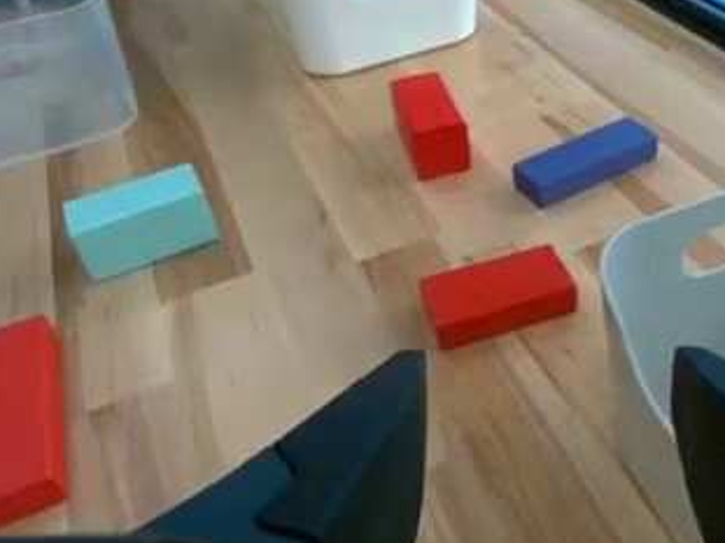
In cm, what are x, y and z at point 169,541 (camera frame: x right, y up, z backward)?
(-1.0, -1.4, -4.2)

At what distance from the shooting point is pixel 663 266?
0.766 feet

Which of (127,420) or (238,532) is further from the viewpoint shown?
(127,420)

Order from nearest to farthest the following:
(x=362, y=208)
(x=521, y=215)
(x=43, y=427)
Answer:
(x=43, y=427), (x=521, y=215), (x=362, y=208)

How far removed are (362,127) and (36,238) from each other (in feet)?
0.593

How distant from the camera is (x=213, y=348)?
333 mm

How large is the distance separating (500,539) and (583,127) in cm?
25.1

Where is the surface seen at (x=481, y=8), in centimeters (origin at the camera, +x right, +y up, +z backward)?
(8.9, 19.6, -54.9)

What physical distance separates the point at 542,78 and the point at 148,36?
1.000ft

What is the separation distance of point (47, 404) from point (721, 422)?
276 millimetres

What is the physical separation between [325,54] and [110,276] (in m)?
0.207

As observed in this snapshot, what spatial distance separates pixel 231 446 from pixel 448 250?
13.0 centimetres

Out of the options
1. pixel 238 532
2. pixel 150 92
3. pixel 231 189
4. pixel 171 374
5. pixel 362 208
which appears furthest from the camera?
pixel 150 92

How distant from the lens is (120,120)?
0.457 meters

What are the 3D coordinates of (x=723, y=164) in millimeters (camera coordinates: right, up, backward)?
(188, 56, -367)

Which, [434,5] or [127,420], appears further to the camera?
[434,5]

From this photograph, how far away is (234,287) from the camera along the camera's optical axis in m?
0.359

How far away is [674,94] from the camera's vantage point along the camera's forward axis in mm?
422

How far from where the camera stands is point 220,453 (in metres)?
0.293

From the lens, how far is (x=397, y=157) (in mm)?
419

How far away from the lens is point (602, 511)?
245 millimetres

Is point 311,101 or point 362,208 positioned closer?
point 362,208

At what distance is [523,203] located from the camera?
1.219 ft
